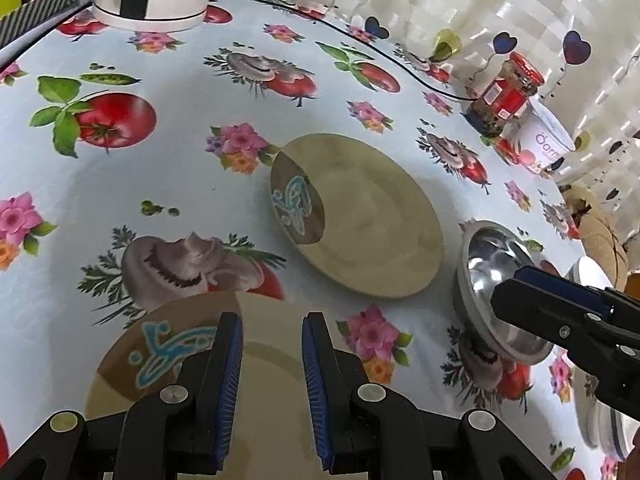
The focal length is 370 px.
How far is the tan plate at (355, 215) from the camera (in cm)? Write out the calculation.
Actual size ≈ 14.6 cm
Edges: (280, 152), (432, 278)
Apparent size = √((432 − 280)² + (278 − 152)²) = 197 px
Distance = focal length × actual size ÷ apparent size = 370 × 14.6 ÷ 197 = 27.4 cm
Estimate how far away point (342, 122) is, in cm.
34.6
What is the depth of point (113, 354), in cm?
15.0
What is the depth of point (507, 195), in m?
0.396
